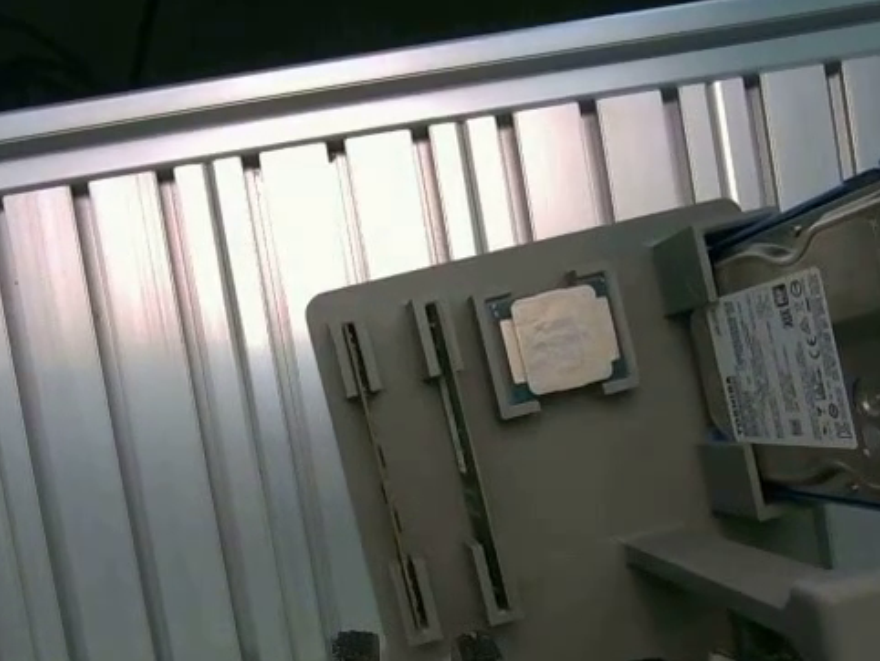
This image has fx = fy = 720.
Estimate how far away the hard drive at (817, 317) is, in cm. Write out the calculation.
Physical size ≈ 10.5 cm
Endpoints: (817, 201), (817, 492)
Size in the image = 492 − 201 = 291 px
Depth = focal length × physical size ÷ size in the image = 720 × 10.5 ÷ 291 = 26.0 cm
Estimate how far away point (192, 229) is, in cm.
33.4
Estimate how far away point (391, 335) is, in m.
0.327
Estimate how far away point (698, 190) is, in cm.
33.6
